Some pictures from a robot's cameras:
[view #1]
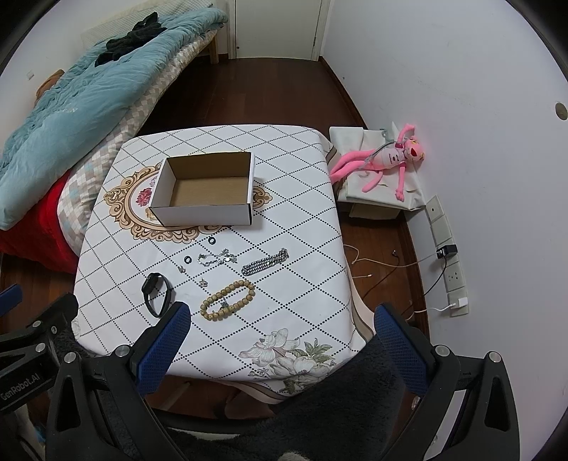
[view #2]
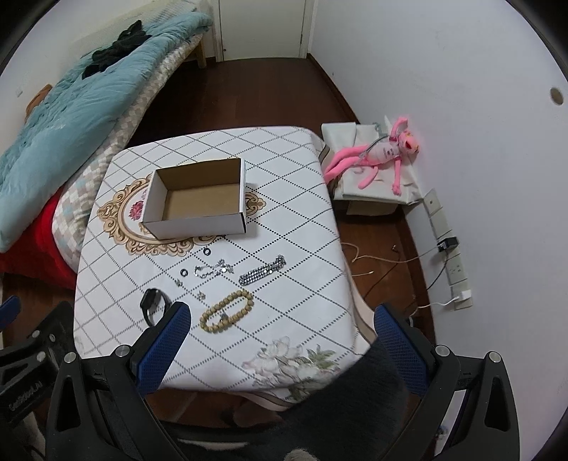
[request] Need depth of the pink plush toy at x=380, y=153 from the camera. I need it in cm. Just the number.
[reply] 76.6
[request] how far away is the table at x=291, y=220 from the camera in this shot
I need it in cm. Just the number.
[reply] 40.9
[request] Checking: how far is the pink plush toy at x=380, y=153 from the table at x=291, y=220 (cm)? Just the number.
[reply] 60.5
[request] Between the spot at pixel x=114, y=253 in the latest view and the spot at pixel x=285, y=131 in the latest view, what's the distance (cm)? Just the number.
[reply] 49.9
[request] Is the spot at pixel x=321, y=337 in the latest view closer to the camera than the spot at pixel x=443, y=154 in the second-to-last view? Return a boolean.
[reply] true
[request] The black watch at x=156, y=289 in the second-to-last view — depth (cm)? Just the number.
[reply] 33.8
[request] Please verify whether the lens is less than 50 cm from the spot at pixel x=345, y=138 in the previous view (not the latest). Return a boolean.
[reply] false
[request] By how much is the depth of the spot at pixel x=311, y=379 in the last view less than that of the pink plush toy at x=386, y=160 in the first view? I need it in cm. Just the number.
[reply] 48.0
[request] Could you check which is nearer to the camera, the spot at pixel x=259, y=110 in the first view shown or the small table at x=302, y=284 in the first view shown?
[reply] small table at x=302, y=284 in the first view shown
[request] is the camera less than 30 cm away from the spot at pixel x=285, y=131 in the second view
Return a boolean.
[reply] false
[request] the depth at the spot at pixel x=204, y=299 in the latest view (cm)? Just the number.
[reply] 34.1
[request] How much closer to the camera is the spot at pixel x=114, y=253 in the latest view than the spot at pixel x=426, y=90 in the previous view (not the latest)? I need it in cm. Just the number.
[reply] 20.9
